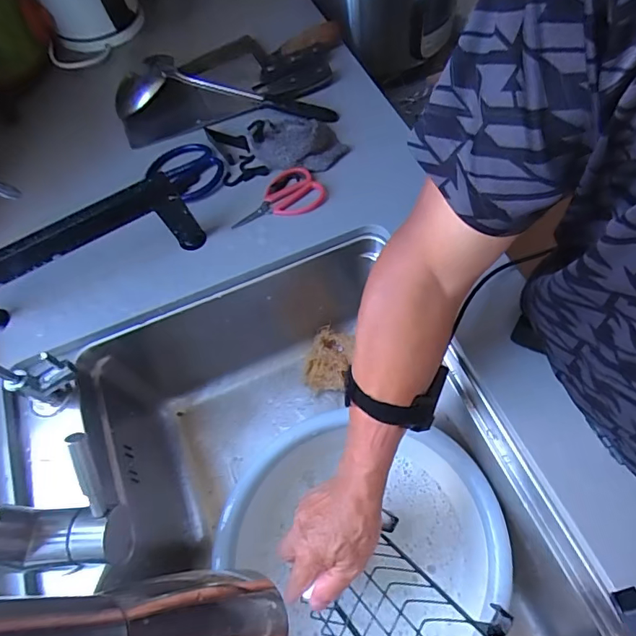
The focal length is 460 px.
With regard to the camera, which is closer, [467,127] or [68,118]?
[467,127]

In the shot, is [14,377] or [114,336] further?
[114,336]

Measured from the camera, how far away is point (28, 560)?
14.67 inches

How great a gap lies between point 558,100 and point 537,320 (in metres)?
0.21

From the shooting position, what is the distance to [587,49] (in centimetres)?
19.7

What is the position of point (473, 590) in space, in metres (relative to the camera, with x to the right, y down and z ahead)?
(0.185, 0.324, 0.512)

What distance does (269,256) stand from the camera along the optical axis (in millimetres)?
567

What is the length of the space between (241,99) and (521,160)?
542 millimetres

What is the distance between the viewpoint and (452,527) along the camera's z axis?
1.800ft

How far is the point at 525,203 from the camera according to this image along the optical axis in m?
0.26

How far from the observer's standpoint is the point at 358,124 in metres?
0.68

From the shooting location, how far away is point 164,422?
0.70 m

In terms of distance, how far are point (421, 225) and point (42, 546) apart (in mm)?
382

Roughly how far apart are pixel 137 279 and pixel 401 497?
0.43m

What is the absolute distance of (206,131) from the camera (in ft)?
2.20

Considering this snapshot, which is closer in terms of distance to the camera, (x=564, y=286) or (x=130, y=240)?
(x=564, y=286)

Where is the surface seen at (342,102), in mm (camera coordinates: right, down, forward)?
(40, -320, 691)

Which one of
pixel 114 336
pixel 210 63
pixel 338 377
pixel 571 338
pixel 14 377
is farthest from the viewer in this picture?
pixel 210 63

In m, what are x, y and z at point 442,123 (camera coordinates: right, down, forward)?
(0.078, -0.121, 0.282)

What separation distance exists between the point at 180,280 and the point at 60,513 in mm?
276

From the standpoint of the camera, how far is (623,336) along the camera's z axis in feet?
0.86

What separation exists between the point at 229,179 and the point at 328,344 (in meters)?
0.27

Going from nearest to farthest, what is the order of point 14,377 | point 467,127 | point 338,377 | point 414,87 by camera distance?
point 467,127
point 14,377
point 338,377
point 414,87
